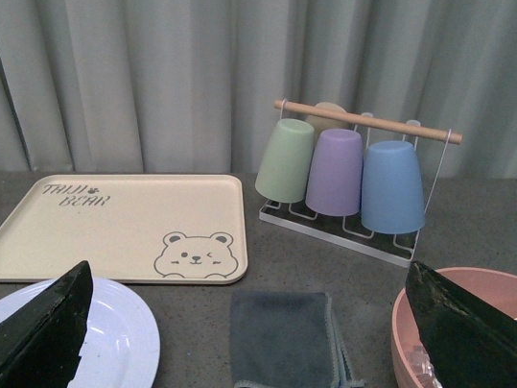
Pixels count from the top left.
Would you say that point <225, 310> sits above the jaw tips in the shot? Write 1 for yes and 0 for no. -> 0.
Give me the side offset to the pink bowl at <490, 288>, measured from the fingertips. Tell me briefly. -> Best guess: 27.3 cm right.
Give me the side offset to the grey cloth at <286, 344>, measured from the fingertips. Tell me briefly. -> Best guess: 7.3 cm right.
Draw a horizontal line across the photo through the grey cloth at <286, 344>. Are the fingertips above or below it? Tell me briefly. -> The fingertips appear above the grey cloth at <286, 344> in the photo.
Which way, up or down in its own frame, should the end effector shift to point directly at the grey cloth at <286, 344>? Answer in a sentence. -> Shift down.
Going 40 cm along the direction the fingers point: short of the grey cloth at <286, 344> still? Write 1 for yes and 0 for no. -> 0
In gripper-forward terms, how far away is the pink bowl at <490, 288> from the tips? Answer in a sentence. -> The pink bowl at <490, 288> is 20.3 cm ahead.
